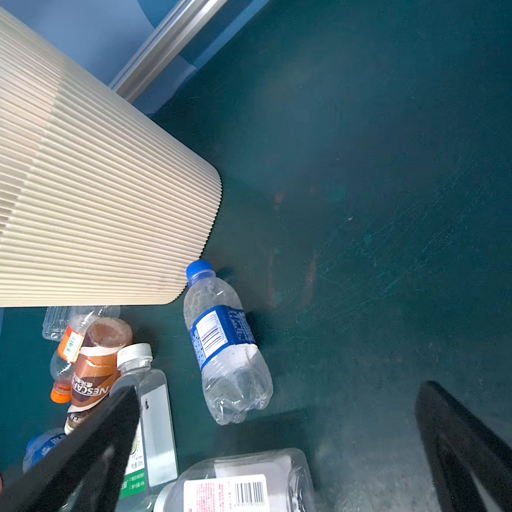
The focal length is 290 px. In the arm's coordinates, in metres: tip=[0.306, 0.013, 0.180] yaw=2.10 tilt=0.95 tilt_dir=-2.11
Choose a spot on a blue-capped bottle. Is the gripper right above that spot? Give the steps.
Blue-capped bottle: pixel (237, 382)
Spot straight below the gripper: (384, 363)
Offset right in the image ≈ -0.109 m
Offset up in the image ≈ -0.015 m
Image right, in the arm's axes = (cos(yaw), sin(yaw)) = (cos(2.10), sin(2.10)) = (-0.505, 0.863)
Image up, in the arm's axes = (-sin(yaw), cos(yaw)) = (-0.863, -0.505)
Move = offset right × image right + offset up × image up = -0.109 × (-0.505, 0.863) + (-0.015) × (-0.863, -0.505) = (0.068, -0.086) m
New position = tip + move = (0.306, 0.013) + (0.068, -0.086) = (0.374, -0.073) m
Distance to move = √(0.068² + (-0.086)²) = 0.110 m
Lined up (within 0.02 m)? 0.110 ≥ 0.02, so no
